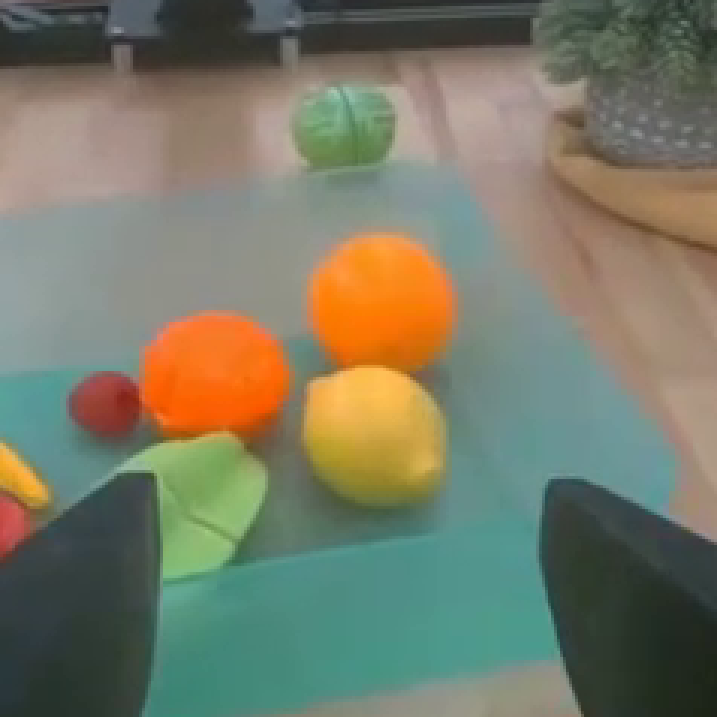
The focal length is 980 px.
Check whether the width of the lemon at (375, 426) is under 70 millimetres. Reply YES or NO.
YES.
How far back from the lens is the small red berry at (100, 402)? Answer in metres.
About 0.345 metres from the camera.
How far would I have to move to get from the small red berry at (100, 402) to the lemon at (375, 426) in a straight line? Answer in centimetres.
~10.3 centimetres
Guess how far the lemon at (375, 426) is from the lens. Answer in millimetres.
I'd say 298 millimetres.
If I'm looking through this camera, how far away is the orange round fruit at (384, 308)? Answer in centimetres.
I'd say 34.2 centimetres.
